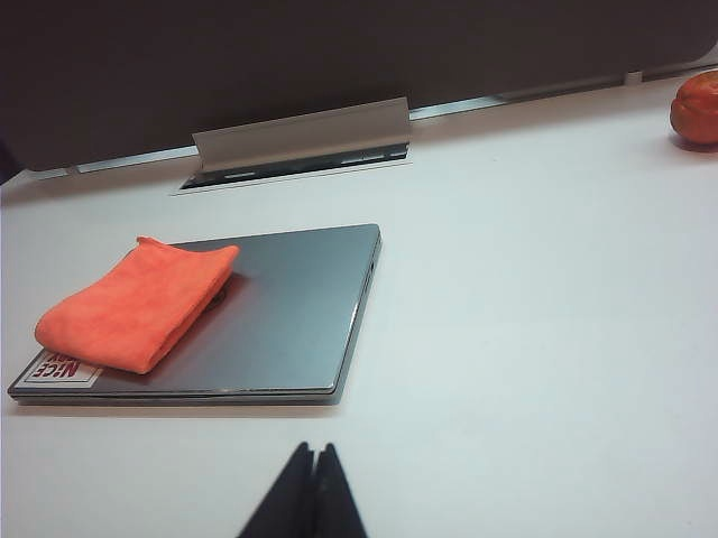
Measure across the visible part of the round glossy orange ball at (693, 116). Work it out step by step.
Actual size ≈ 6.7 cm
Endpoints: (693, 77), (693, 141)
Size in pixels = 141 − 77 = 64 px
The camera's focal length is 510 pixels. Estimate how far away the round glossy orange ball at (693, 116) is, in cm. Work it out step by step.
Distance = focal length × actual size / size in pixels = 510 × 6.7 / 64 = 53.4 cm
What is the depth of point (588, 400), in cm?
34.7
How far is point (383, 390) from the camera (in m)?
0.395
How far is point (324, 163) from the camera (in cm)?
78.3
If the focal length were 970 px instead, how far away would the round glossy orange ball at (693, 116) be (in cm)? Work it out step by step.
Distance = focal length × actual size / size in pixels = 970 × 6.7 / 64 = 101.5 cm
